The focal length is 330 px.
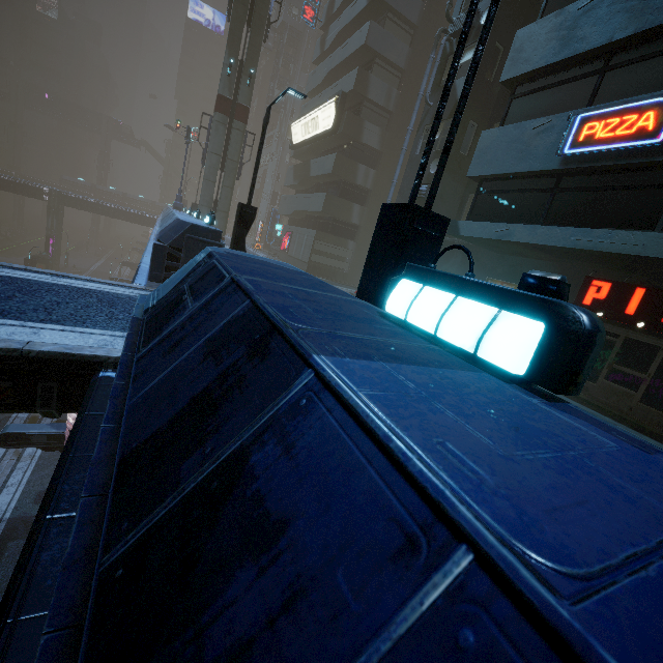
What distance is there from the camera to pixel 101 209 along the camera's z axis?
48656 millimetres

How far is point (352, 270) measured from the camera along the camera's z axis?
29.8 m

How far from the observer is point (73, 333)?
533 cm

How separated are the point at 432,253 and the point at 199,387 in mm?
3058

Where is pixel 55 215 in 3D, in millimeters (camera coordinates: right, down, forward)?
(-39220, -16409, 47094)

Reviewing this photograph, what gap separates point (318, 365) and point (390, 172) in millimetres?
30759

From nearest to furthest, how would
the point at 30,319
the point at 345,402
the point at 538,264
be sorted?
the point at 345,402, the point at 30,319, the point at 538,264

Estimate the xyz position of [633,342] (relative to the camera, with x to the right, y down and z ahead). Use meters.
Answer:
(8.88, 0.32, 9.75)

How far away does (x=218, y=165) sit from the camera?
2342cm

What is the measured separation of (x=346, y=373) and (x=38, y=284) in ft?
28.8

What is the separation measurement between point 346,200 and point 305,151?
8883 millimetres

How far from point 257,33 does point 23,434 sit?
26309 millimetres

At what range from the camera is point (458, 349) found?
1846mm

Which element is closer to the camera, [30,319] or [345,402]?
[345,402]

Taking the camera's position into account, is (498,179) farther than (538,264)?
No

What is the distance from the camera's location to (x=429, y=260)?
3742mm

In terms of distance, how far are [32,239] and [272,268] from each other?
94.9 meters

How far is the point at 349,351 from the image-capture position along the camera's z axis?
1.31m

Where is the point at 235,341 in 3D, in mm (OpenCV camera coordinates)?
(-461, 47, 1595)

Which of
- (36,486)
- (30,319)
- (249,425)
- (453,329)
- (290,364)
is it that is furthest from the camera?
(36,486)

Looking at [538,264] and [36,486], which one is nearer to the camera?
[538,264]

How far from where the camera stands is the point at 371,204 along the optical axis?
28.5 meters

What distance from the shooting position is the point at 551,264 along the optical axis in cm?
1167
